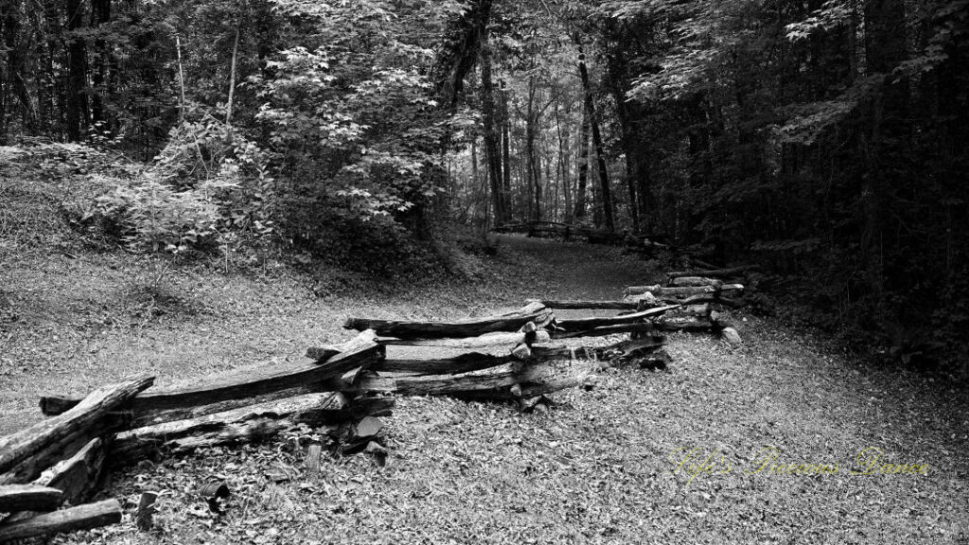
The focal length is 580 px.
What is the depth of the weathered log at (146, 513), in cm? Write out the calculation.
Opposite edges: (148, 490), (142, 531)
Real size: about 29.8 cm
Size in the image = sqrt((148 - 142)^2 + (531 - 490)^2) = 41 px
Distance = focal length * real size / size in the image = 580 * 29.8 / 41 = 421.6 cm
